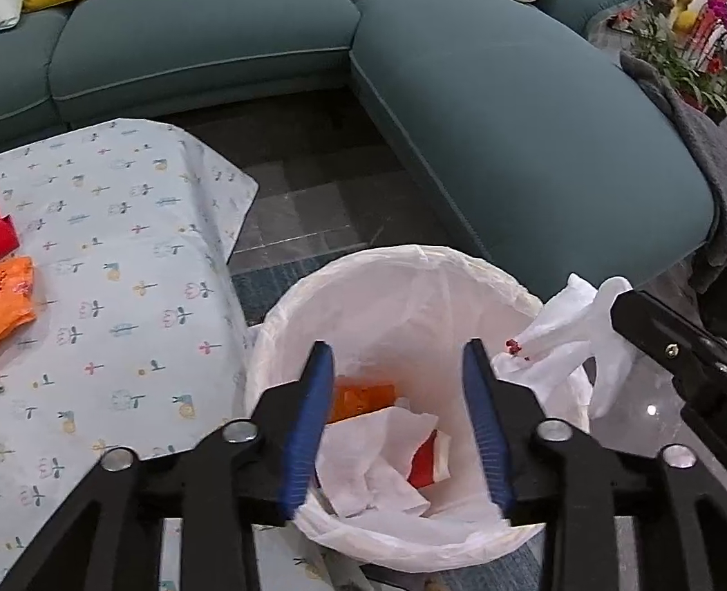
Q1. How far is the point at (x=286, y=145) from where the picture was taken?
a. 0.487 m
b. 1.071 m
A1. b. 1.071 m

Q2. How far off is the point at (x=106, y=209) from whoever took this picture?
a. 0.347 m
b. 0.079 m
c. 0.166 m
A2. a. 0.347 m

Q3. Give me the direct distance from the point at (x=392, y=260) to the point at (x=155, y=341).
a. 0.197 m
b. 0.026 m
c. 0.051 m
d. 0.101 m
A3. a. 0.197 m

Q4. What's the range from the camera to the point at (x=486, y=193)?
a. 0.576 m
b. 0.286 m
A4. a. 0.576 m

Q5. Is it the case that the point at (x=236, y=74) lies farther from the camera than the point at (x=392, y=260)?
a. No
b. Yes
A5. b. Yes

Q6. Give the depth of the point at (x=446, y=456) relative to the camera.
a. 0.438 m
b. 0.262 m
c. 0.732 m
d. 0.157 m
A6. a. 0.438 m

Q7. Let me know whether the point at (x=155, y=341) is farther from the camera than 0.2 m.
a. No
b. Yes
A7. b. Yes

